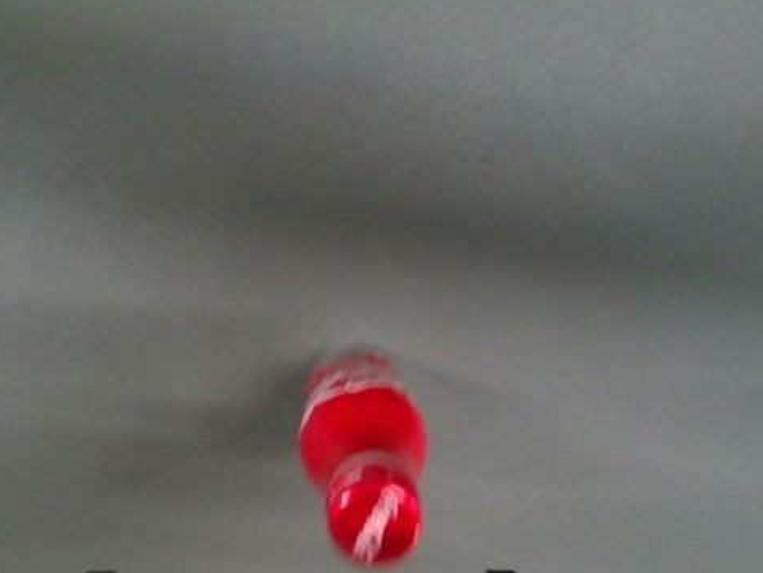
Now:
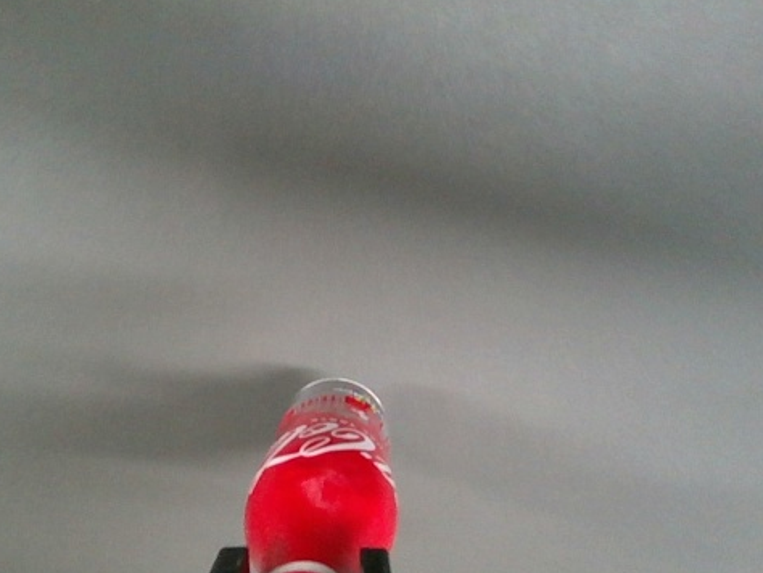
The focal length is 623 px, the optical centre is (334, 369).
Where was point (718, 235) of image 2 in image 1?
[759, 261]
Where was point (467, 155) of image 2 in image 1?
[479, 192]
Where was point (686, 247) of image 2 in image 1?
[724, 275]
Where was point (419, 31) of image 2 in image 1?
[421, 68]
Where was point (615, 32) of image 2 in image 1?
[630, 55]
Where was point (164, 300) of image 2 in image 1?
[170, 361]
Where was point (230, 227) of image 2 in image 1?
[234, 282]
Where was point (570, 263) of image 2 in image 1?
[598, 299]
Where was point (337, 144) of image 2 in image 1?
[341, 189]
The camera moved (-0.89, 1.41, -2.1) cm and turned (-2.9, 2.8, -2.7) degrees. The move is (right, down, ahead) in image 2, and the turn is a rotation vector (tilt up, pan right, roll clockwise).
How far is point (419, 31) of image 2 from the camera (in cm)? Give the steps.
Match in image 1: (421, 68)
Lens distortion: small
Without the rotation = (421, 68) rotated by (2.9, -2.8, 2.7) degrees = (407, 34)
Parallax in x = 407 - 419 = -12 px
Pixels from centre = 407 - 334 = 73 px
Depth = (focal length * move right - pixels from centre * move ahead) / parallax = (623 * (-0.89) - 73 * (-2.1)) / (-12) = (-554.47 - (-153.3)) / (-12) = -401.17 / (-12) = 33.4 cm
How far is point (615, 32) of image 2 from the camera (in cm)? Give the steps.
Match in image 1: (630, 55)
Lens distortion: small
Without the rotation = (630, 55) rotated by (2.9, -2.8, 2.7) degrees = (616, 36)
Parallax in y = 36 - 32 = 4 px, too small to triangulate
Estimated depth ≈ 34.6 cm
